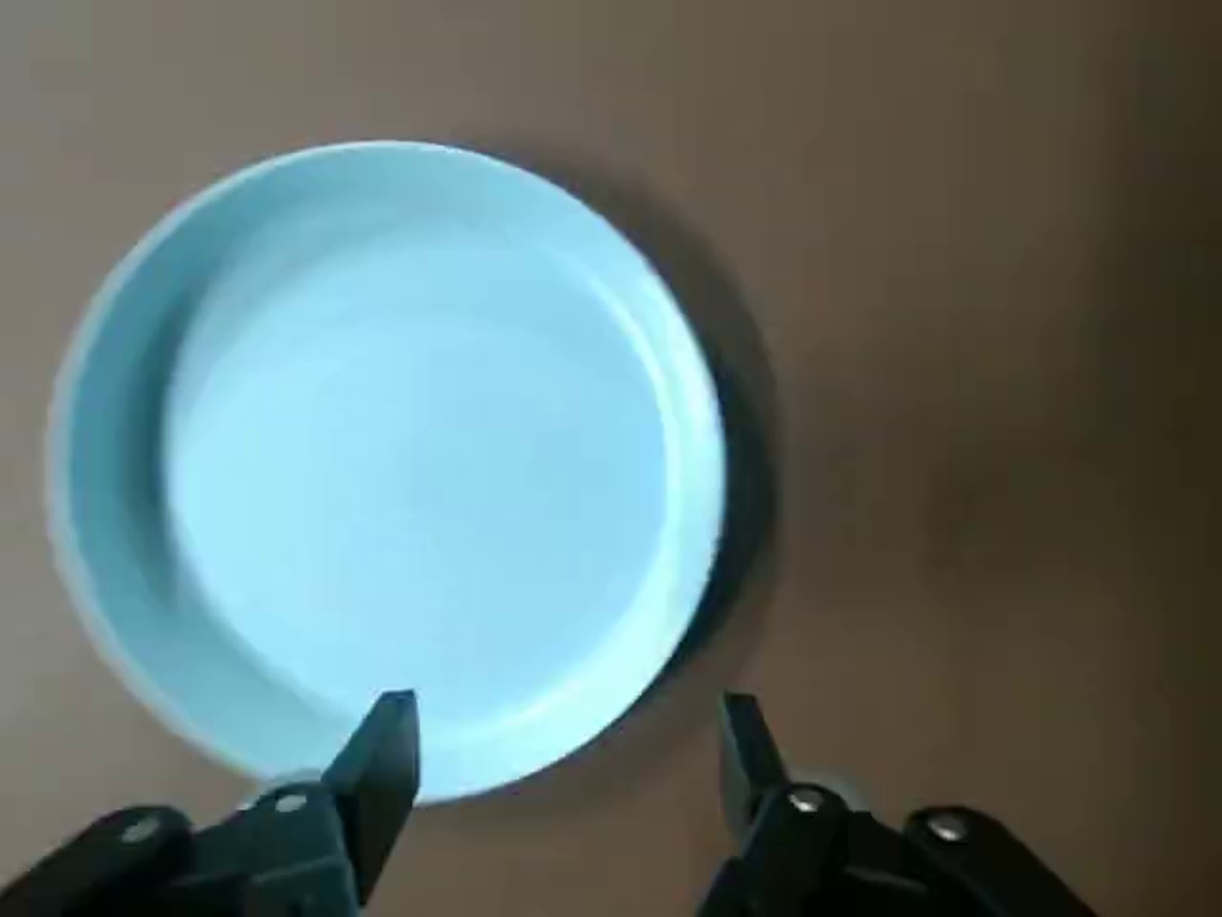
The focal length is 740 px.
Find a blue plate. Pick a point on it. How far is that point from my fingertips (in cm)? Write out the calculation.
Where the fingertips would meet: at (573, 721), depth ≈ 15.6 cm
Blue plate: at (388, 421), depth ≈ 21.9 cm
Forward = object depth − fingertip depth = 21.9 − 15.6 = 6.3 cm
Right of the fingertips ≈ -5.8 cm
Down from the fingertips ≈ -6.7 cm
Distance = √(forward² + right² + down²) = √(6.3² + (-5.8)² + (-6.7)²) = 10.9 cm
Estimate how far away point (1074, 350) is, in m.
0.23
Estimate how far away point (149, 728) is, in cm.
21.9
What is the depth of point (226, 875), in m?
0.09
